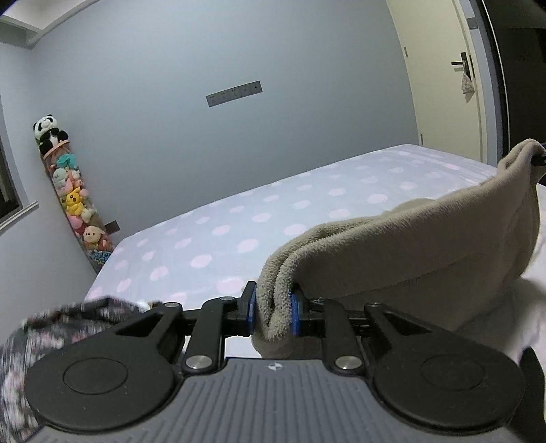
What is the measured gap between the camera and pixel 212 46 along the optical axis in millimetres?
1413

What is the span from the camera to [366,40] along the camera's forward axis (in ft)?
4.883

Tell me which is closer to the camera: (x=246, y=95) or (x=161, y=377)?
(x=161, y=377)

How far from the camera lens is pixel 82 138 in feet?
4.768

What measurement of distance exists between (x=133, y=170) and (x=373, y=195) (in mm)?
1645

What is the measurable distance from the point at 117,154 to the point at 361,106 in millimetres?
1894

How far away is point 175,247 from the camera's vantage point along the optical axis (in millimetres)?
851

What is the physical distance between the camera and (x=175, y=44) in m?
1.347

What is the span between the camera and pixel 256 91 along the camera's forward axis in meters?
1.618

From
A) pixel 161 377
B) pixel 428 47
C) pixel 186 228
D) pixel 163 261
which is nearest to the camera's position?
pixel 161 377

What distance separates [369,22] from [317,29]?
0.470 m

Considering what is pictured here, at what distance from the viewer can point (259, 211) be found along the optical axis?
3.013 ft

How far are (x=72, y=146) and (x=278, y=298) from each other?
214.4 cm

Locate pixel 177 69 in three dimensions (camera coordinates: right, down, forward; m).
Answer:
(-0.659, -1.128, 1.440)

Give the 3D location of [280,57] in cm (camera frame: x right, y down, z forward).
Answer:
(6.4, -124.0, 152.1)

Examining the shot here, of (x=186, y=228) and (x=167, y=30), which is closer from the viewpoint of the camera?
(x=186, y=228)

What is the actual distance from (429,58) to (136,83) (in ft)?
7.058

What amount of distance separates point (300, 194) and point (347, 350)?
2.993 ft

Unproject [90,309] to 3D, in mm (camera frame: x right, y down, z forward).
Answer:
(-295, 130, 325)

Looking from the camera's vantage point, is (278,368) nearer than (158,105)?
Yes

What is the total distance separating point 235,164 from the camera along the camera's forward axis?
1787 millimetres

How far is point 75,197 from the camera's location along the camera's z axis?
1473mm

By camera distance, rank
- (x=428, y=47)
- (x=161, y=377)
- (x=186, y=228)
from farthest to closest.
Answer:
(x=428, y=47) > (x=186, y=228) > (x=161, y=377)
